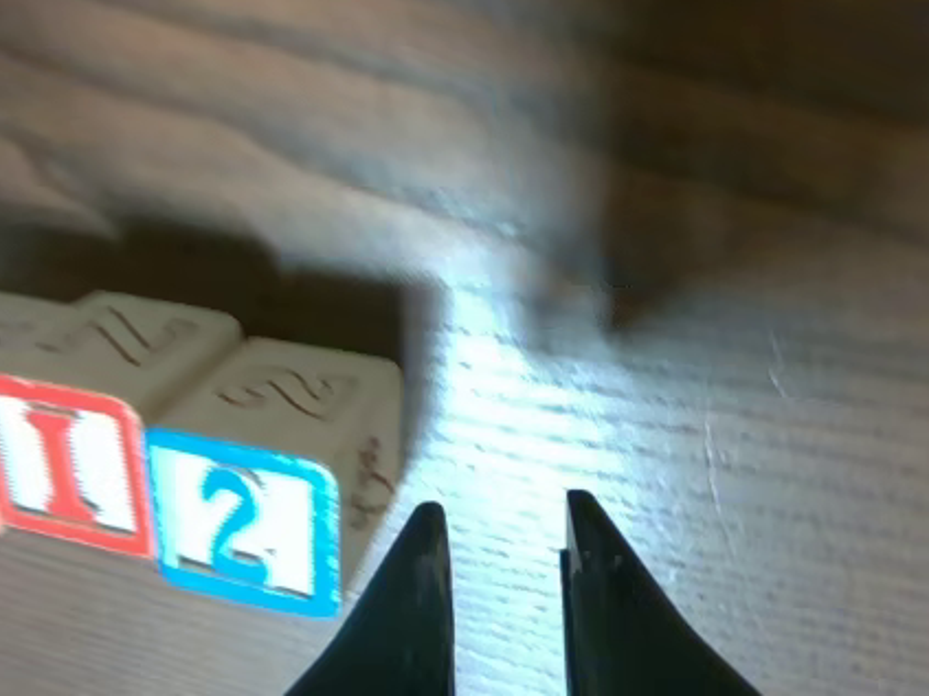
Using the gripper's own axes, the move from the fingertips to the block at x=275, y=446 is 29 mm left, 12 mm up and 8 mm forward.
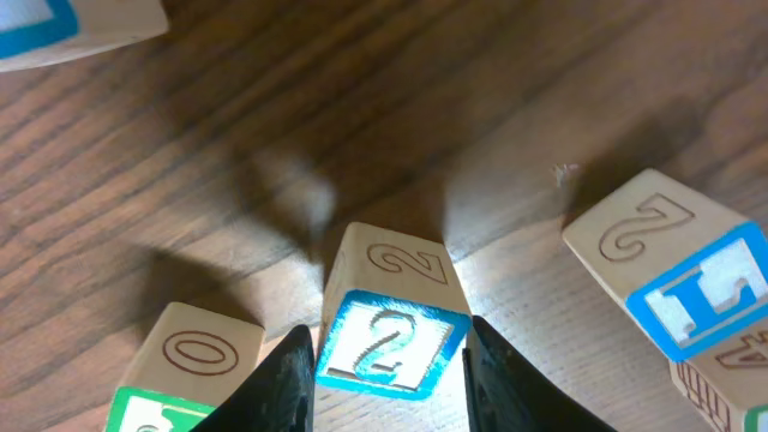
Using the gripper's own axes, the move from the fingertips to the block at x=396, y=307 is 4 mm right, 17 mm up and 3 mm back.
